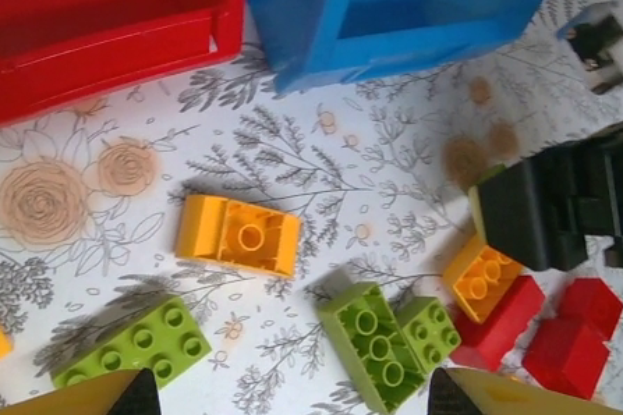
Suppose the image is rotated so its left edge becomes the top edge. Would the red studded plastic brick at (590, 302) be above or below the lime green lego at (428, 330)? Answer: below
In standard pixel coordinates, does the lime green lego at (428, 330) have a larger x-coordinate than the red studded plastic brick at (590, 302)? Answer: no
